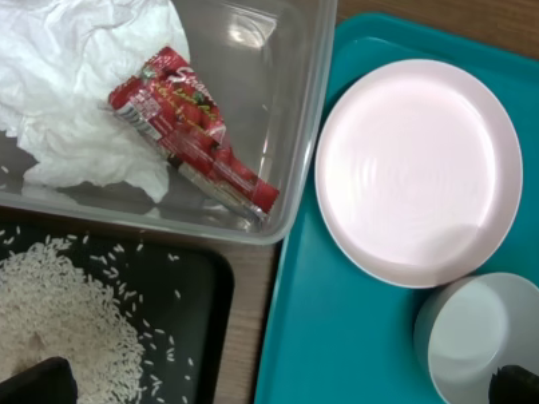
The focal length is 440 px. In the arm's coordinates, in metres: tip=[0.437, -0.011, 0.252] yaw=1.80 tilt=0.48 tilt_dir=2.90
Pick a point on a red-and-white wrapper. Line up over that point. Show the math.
Red-and-white wrapper: at (163, 101)
Where the gripper would land: (209, 260)
Error right in the image ≈ -0.033 m
Error up in the image ≈ 0.113 m
Image right, in the arm's axes = (cos(yaw), sin(yaw)) = (cos(1.80), sin(1.80)) = (-0.227, 0.974)
Image up, in the arm's axes = (-sin(yaw), cos(yaw)) = (-0.974, -0.227)
Move = error right × image right + error up × image up = -0.033 × (-0.227, 0.974) + 0.113 × (-0.974, -0.227) = (-0.103, -0.058) m
Target = tip + move = (0.437, -0.011) + (-0.103, -0.058) = (0.334, -0.069) m
Length of the move = √((-0.103)² + (-0.058)²) = 0.118 m
Lined up to begin with (within 0.02 m)? 0.118 ≥ 0.02, so no
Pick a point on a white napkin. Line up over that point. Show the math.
White napkin: at (59, 40)
Where the gripper would land: (209, 260)
Error right in the image ≈ -0.101 m
Error up in the image ≈ 0.151 m
Image right, in the arm's axes = (cos(yaw), sin(yaw)) = (cos(1.80), sin(1.80)) = (-0.227, 0.974)
Image up, in the arm's axes = (-sin(yaw), cos(yaw)) = (-0.974, -0.227)
Move = error right × image right + error up × image up = -0.101 × (-0.227, 0.974) + 0.151 × (-0.974, -0.227) = (-0.124, -0.133) m
Target = tip + move = (0.437, -0.011) + (-0.124, -0.133) = (0.313, -0.144) m
Length of the move = √((-0.124)² + (-0.133)²) = 0.182 m
Lined up to begin with (within 0.02 m)? 0.182 ≥ 0.02, so no
